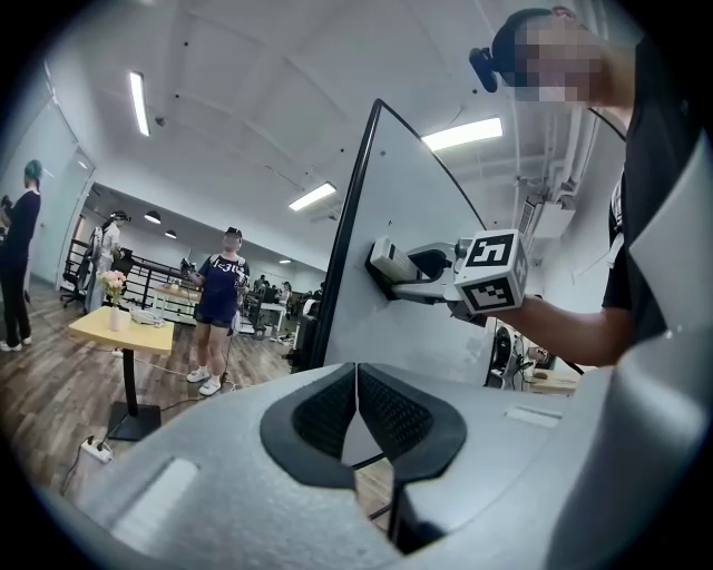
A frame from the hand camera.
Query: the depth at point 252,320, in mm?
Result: Approx. 3939 millimeters
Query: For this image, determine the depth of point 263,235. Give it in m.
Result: Approx. 3.623 meters
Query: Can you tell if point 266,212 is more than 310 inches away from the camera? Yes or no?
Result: No
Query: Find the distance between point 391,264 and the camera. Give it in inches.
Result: Approx. 10.1 inches
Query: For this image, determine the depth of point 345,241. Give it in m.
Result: Approx. 0.253 meters
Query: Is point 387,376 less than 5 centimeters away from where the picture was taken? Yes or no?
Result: No
